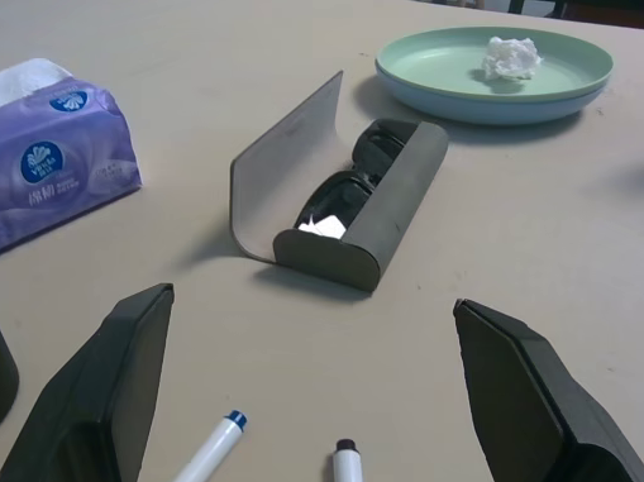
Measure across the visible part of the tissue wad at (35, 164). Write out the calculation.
True size: about 7.4 cm
Edges: (13, 102), (58, 225)
Size in the image = sqrt((58 - 13)^2 + (225 - 102)^2) = 131 px
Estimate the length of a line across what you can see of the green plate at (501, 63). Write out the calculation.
True size: about 19.3 cm
Edges: (377, 63), (613, 63)
Size in the image = 613 - 377 = 236 px
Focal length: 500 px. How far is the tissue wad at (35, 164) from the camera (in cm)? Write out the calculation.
Depth = focal length * true size / size in the image = 500 * 7.4 / 131 = 28.2 cm
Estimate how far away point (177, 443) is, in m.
0.195
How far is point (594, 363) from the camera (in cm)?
21.9
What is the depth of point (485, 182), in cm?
33.7
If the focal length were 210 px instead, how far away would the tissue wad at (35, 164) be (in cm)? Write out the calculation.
Depth = focal length * true size / size in the image = 210 * 7.4 / 131 = 11.9 cm
